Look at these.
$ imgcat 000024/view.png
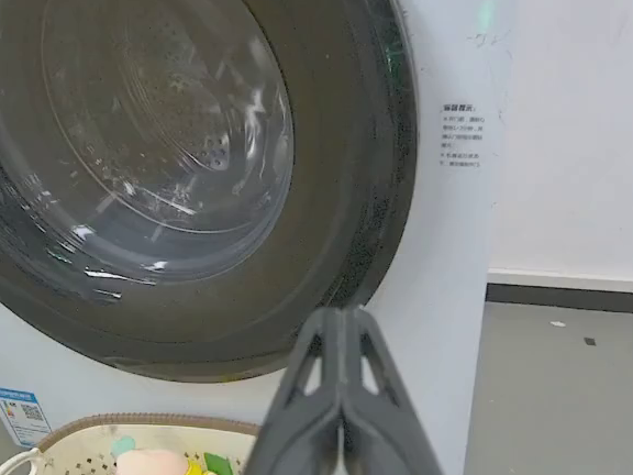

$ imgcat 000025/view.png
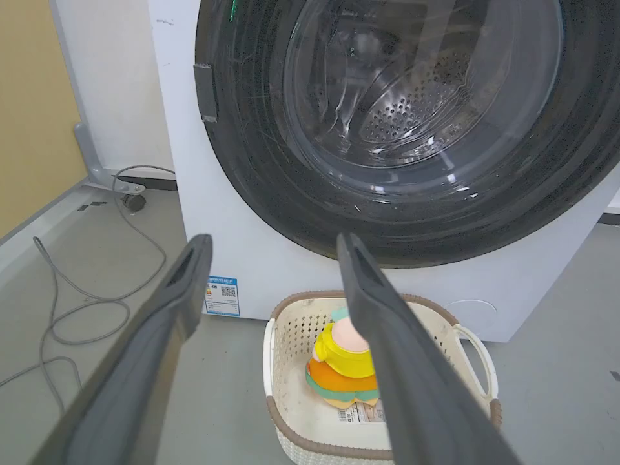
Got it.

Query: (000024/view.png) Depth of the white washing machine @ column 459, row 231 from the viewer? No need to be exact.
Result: 44 centimeters
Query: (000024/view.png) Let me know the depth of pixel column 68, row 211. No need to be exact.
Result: 56 centimeters
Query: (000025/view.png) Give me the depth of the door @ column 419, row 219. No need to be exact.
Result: 45 centimeters
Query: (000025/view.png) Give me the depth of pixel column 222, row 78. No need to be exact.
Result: 34 centimeters
